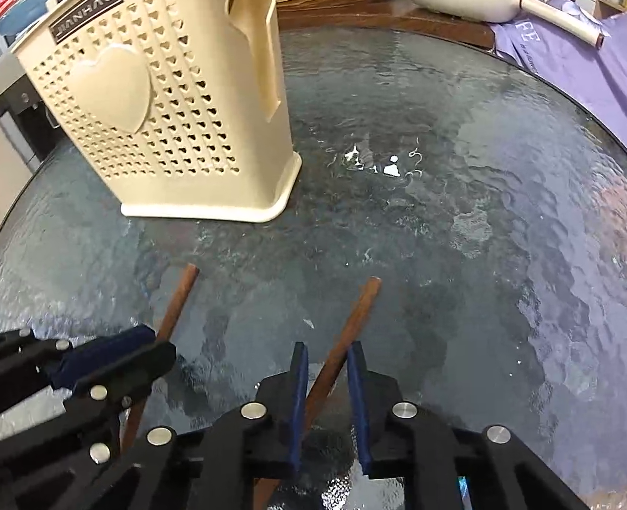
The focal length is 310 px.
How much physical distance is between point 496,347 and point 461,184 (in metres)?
0.106

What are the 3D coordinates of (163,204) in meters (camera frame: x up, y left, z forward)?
(0.035, 0.100, 0.187)

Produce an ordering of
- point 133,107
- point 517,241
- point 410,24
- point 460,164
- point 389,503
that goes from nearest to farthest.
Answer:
point 389,503, point 133,107, point 517,241, point 460,164, point 410,24

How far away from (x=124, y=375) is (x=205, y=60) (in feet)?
0.412

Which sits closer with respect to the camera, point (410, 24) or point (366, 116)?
point (366, 116)

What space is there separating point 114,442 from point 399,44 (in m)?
0.486

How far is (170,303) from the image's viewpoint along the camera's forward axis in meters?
0.153

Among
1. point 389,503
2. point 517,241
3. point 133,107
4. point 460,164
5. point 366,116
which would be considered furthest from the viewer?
point 366,116

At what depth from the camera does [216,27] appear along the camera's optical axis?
86mm

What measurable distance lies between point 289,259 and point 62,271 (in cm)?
18.7

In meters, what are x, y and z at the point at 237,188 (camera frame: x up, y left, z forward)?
(0.036, 0.041, 0.162)

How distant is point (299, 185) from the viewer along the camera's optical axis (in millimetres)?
194

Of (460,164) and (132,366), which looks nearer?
(132,366)

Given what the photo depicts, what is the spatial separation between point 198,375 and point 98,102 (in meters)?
0.145

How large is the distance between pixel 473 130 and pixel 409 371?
19.7 centimetres

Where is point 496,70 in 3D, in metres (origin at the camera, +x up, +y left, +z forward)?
(0.237, -0.226, 0.290)

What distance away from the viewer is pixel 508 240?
15.2 centimetres

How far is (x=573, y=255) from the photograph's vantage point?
140mm

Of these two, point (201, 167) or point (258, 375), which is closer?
point (258, 375)

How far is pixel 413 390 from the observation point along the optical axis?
0.117 m

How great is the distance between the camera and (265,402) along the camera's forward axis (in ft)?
0.271

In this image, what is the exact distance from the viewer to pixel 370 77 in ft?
0.917

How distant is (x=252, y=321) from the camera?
14.5 cm
